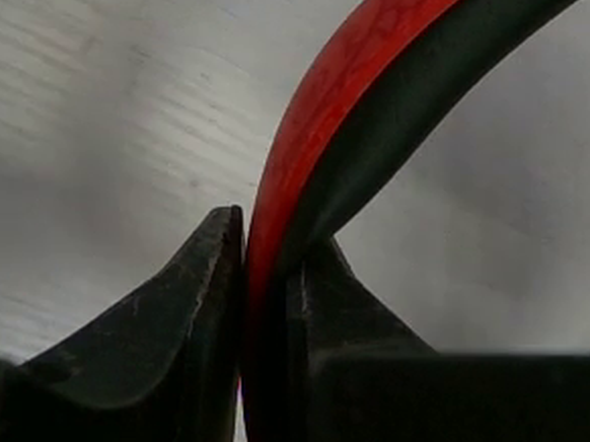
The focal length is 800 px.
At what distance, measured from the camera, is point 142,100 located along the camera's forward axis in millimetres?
190

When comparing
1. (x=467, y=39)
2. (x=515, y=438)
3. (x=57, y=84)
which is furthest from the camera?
(x=57, y=84)

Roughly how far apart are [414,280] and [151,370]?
16.5cm

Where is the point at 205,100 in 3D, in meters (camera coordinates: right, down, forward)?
(-0.022, -0.030, 0.197)

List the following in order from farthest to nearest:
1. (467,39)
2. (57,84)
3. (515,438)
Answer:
(57,84)
(467,39)
(515,438)

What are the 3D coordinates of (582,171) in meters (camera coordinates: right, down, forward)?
(0.093, -0.016, 0.255)

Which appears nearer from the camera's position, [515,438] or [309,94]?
[515,438]

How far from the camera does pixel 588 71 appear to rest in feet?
0.816

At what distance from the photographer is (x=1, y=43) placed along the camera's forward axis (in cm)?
17.4

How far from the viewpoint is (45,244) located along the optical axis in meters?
0.187

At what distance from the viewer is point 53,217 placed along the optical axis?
186 millimetres

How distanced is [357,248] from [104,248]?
70mm

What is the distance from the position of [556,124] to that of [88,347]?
7.77 inches

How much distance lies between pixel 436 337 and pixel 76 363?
17.6cm

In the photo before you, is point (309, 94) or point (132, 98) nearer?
point (309, 94)

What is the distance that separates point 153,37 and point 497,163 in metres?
0.111

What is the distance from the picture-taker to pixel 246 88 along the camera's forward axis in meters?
0.201

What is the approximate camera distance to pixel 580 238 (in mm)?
259

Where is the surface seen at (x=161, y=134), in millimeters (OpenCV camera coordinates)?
(-33, -21, 193)

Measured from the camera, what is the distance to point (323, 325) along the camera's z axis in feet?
0.296

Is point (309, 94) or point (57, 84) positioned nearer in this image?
point (309, 94)

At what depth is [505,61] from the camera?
0.234 m
